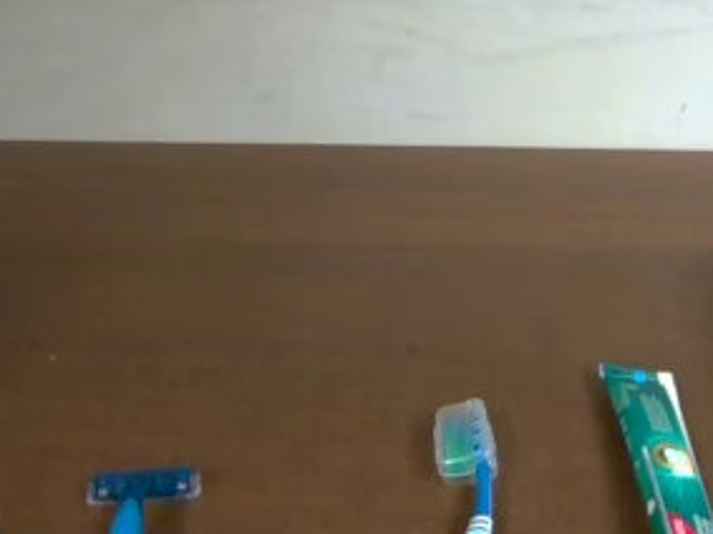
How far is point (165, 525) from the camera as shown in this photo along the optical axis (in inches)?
12.54

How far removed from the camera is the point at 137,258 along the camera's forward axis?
497 mm

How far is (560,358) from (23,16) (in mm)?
477

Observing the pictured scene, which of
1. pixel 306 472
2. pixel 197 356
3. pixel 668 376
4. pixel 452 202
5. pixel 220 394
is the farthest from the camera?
pixel 452 202

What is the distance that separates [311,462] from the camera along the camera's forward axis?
34.3 cm

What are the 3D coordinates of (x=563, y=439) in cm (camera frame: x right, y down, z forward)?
(8.8, 7.4, 34.5)

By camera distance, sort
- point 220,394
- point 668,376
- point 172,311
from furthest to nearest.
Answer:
point 172,311 → point 220,394 → point 668,376

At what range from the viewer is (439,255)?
482 millimetres

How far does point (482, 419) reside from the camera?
0.341 meters

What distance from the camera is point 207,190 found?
57.7cm

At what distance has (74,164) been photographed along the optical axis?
0.622 m

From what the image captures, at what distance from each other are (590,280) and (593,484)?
0.154 meters

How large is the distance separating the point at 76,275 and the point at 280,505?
22.4cm

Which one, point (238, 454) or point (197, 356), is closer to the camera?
point (238, 454)

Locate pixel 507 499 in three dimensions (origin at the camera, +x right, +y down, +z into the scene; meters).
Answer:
(0.060, 0.091, 0.318)

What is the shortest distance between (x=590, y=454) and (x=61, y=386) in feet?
0.802

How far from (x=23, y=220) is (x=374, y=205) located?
0.229 m

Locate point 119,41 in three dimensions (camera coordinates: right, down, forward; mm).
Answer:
(-177, -169, 623)

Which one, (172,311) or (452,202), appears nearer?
(172,311)

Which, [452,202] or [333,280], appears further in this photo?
[452,202]

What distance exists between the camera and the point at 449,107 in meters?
0.614

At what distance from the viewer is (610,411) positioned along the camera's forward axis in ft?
1.176

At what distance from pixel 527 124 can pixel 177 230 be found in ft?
0.888
